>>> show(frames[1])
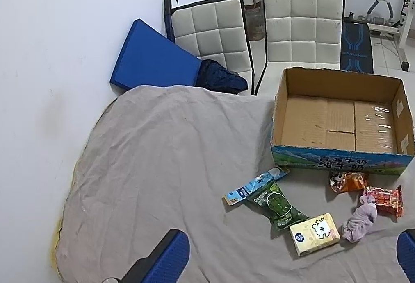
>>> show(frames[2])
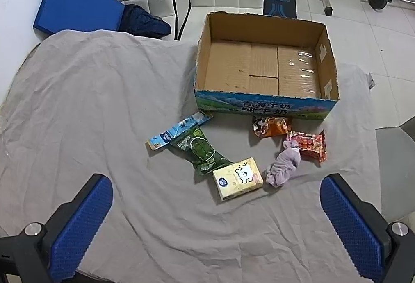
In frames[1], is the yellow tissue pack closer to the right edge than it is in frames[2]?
yes
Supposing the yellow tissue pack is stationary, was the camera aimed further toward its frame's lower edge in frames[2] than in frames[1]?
yes
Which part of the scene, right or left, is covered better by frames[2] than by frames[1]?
right
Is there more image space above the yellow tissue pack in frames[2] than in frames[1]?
no
